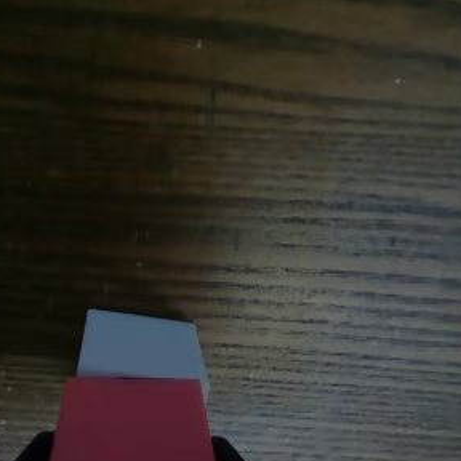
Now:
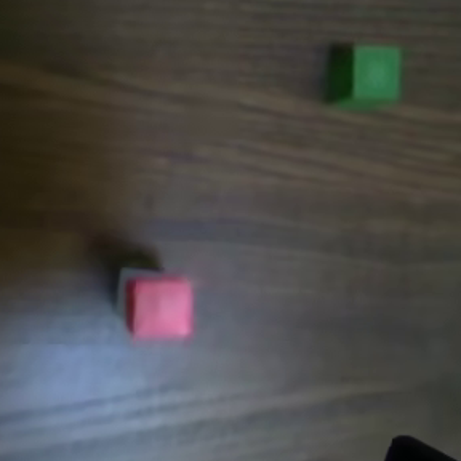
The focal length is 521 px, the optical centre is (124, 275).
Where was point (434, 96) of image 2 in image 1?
out of view
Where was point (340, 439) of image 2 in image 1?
out of view
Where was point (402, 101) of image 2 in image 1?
out of view
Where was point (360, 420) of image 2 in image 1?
out of view
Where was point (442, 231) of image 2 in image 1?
out of view
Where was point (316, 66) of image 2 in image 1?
out of view
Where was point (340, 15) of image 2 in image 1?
out of view
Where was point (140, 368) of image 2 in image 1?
out of view
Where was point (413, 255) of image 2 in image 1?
out of view
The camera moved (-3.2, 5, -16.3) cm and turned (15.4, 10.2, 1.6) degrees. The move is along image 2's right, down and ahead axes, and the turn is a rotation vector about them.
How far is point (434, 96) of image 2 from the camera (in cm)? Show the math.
Same point in image 1: out of view, so can't triangulate
Depth by eye ≈ 30.5 cm
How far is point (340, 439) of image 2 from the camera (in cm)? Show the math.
Same point in image 1: out of view, so can't triangulate
Depth by eye ≈ 30.6 cm
